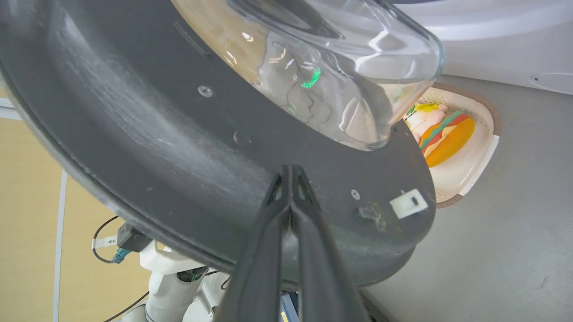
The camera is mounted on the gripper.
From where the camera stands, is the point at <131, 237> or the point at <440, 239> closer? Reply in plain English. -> The point at <131, 237> is in front.
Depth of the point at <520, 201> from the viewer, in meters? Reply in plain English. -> Approximately 0.426 m.
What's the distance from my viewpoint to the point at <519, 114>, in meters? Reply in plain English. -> 0.435 m.
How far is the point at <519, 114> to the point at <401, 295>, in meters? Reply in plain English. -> Best guess: 0.507 m.
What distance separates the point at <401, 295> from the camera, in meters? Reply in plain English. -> About 0.575 m.
